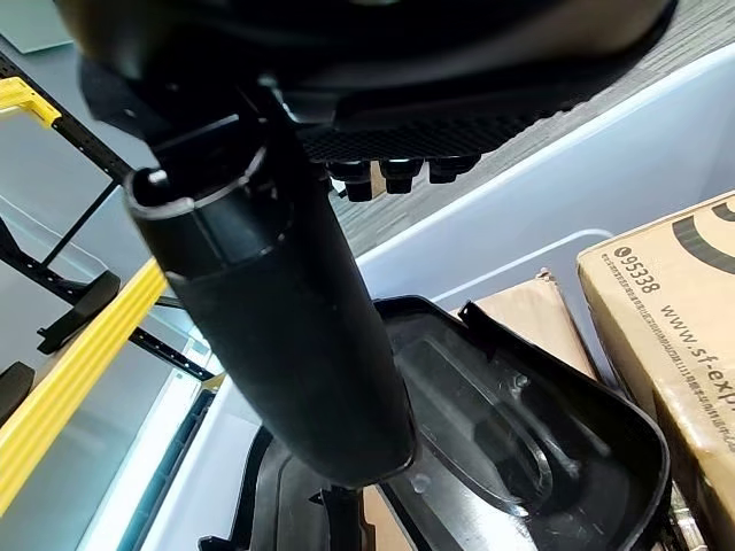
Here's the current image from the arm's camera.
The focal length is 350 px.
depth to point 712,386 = 0.171 metres
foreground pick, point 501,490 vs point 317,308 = Point 317,308
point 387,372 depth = 0.085 metres
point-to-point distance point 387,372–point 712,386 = 0.190 metres
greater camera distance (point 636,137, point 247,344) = Point 636,137
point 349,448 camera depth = 0.086 metres
